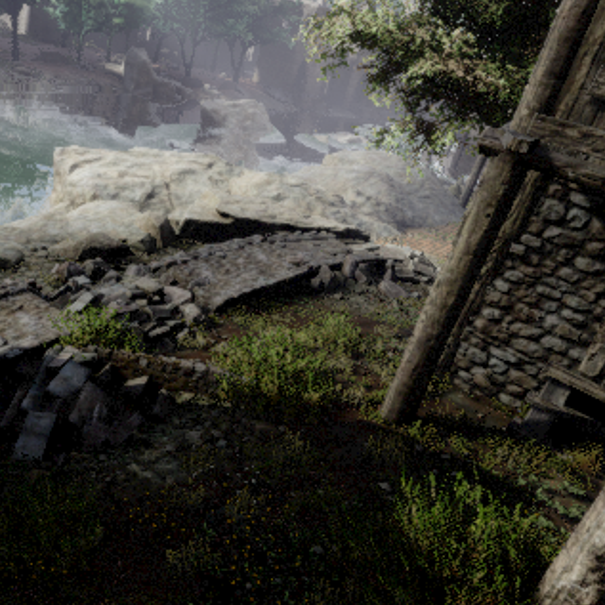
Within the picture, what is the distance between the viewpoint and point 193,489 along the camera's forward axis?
6828 mm

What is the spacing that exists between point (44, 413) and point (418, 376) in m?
4.81

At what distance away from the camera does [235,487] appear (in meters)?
6.94

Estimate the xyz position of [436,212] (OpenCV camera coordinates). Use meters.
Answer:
(5.84, -4.17, 28.40)

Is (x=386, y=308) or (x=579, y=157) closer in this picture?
(x=579, y=157)

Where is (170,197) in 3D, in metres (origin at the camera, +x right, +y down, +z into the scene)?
(-4.50, -3.57, 19.91)

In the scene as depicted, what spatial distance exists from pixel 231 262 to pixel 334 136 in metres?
44.0

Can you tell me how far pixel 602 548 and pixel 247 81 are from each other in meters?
72.2

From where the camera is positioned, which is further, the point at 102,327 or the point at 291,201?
the point at 291,201

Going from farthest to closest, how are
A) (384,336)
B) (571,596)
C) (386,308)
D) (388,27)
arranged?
(388,27)
(386,308)
(384,336)
(571,596)

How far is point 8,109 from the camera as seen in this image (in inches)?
1325

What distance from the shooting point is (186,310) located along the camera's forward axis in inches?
459

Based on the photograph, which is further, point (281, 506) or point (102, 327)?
point (102, 327)

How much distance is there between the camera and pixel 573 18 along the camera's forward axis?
21.7 ft

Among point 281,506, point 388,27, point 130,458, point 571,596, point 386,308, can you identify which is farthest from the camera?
point 388,27

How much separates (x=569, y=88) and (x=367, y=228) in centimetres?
1586

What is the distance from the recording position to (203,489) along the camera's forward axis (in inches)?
259

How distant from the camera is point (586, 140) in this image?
684 cm

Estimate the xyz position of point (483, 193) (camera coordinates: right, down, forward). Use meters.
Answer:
(2.10, -1.32, 7.51)

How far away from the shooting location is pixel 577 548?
5.32m

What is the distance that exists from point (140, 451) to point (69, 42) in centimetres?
6185

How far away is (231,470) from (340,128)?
65.7 m

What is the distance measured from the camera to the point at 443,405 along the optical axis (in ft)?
32.4
